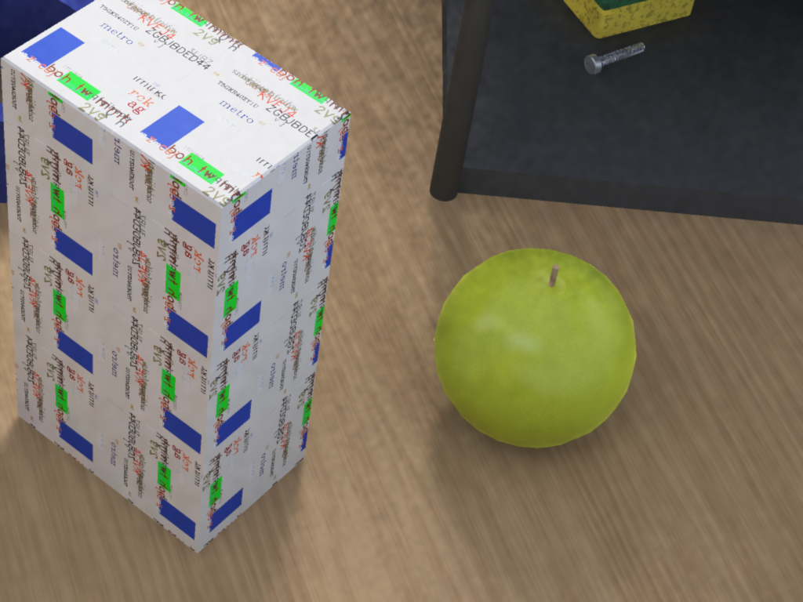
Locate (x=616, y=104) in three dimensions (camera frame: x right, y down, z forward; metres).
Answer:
(0.102, -0.093, 0.884)

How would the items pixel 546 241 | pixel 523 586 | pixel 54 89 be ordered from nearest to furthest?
pixel 54 89
pixel 523 586
pixel 546 241

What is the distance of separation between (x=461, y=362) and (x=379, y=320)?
0.083 metres

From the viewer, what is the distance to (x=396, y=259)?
2.693ft

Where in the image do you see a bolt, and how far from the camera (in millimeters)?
[601, 61], 894 millimeters

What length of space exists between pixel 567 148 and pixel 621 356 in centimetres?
16.4

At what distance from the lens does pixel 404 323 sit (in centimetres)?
79.6

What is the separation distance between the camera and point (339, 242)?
0.824 m

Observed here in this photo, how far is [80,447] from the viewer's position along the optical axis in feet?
2.357

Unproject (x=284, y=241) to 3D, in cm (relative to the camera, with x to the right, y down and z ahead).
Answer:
(-3.9, -2.0, 61.8)

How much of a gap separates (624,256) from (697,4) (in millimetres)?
173

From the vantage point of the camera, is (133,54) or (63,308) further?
(63,308)

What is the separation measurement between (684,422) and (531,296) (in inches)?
4.20

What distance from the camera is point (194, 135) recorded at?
1.930 feet

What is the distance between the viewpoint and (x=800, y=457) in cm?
77.3

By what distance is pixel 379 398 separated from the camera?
76.7cm

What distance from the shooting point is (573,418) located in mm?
720

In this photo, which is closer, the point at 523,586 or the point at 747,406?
the point at 523,586
